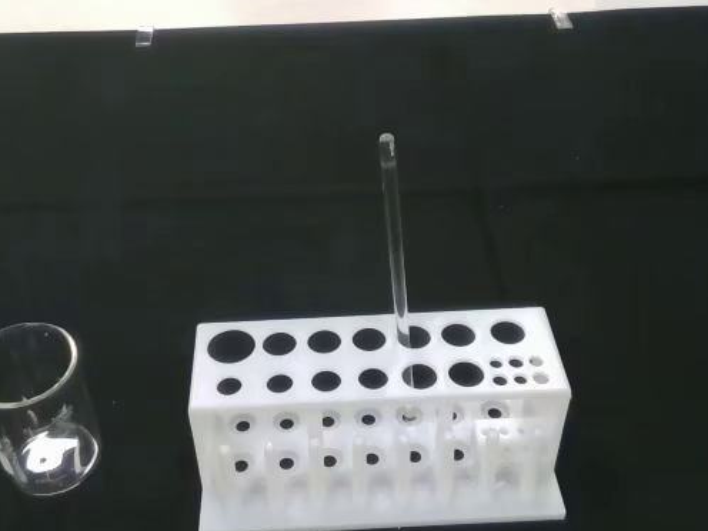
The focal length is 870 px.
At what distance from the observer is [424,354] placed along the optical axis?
54.4cm

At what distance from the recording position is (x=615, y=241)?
0.763m

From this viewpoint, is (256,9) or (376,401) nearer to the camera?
(376,401)

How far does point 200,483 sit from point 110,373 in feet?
0.404

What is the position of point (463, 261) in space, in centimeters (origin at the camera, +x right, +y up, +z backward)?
(9.3, 0.3, -74.2)

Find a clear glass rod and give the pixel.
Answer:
(397,256)

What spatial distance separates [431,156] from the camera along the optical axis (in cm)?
85.7

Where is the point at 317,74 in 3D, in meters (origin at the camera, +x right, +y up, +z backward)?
(-0.041, 0.214, -0.972)

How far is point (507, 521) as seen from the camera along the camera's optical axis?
561 mm

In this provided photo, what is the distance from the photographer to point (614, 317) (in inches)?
27.36

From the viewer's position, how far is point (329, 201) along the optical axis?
2.632 feet

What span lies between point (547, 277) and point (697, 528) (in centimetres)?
23.5

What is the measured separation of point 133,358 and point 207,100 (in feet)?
1.206

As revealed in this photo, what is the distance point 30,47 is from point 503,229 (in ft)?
2.000

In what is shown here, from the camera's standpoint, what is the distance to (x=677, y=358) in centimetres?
66.4

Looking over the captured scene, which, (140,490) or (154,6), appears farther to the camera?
(154,6)

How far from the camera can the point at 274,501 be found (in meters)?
0.556

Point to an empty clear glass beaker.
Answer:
(27, 408)

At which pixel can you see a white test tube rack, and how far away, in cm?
(380, 424), 55.3 cm

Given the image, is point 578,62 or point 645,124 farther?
point 578,62
